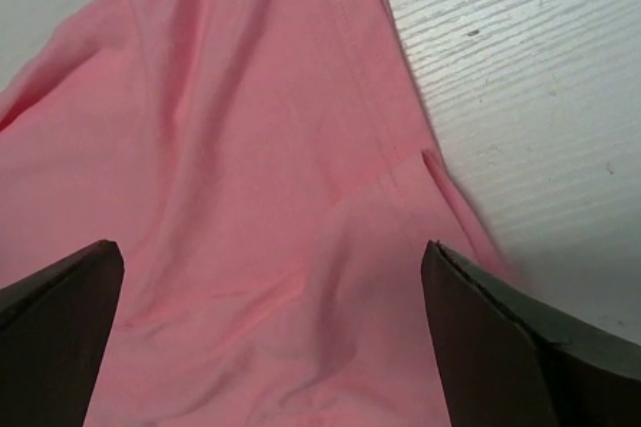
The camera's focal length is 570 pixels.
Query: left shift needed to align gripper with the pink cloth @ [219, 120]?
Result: yep
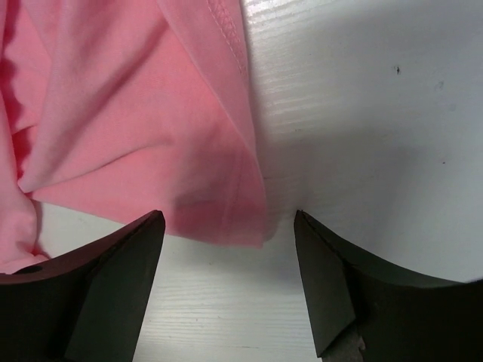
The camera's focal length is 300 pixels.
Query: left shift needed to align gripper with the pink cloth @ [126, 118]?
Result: yep
